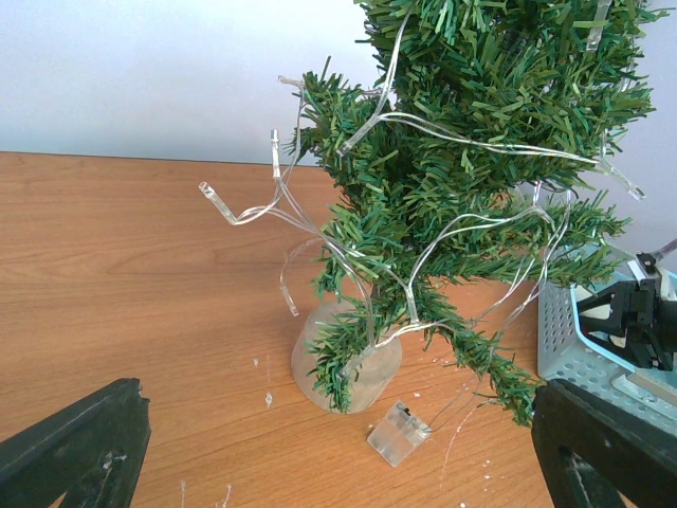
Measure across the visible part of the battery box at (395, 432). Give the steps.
Actual span ≈ 3.3 cm
Edge pixels: (381, 420), (414, 450)
Span in pixels = sqrt((414 - 381)^2 + (450 - 420)^2) = 45 px
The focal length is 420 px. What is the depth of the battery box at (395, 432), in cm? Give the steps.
Depth = focal length * actual span / span in pixels = 420 * 3.3 / 45 = 30.8 cm
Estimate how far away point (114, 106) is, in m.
0.525
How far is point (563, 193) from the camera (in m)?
0.250
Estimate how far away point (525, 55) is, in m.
0.195
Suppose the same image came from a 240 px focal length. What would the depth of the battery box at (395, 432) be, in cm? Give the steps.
Depth = focal length * actual span / span in pixels = 240 * 3.3 / 45 = 17.6 cm
